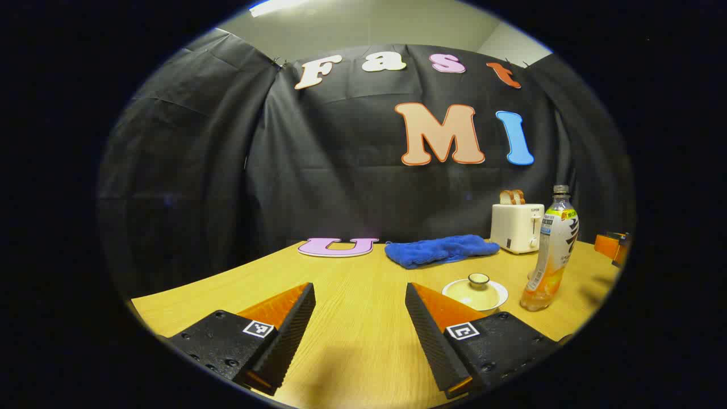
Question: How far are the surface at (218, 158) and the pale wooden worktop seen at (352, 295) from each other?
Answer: approx. 84 cm

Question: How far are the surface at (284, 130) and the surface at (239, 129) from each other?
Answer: approx. 25 cm

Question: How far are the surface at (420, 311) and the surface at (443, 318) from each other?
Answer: approx. 2 cm

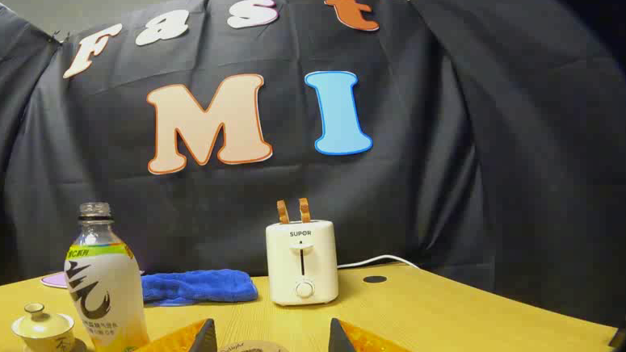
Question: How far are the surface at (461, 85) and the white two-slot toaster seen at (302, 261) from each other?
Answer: approx. 97 cm

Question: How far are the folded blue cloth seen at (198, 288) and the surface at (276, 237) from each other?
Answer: approx. 21 cm

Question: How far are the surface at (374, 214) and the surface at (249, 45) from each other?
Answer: approx. 76 cm

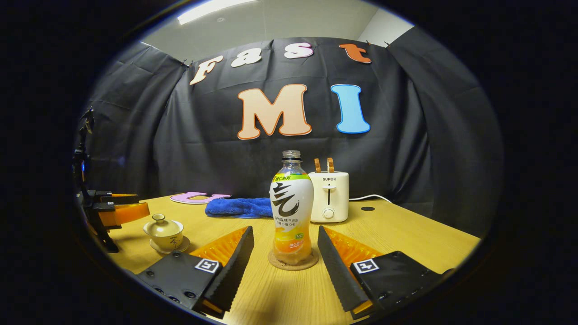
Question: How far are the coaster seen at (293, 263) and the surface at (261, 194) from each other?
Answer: approx. 60 cm

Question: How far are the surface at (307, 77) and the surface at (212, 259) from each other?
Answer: approx. 89 cm

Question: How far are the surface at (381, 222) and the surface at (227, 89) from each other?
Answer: approx. 108 cm

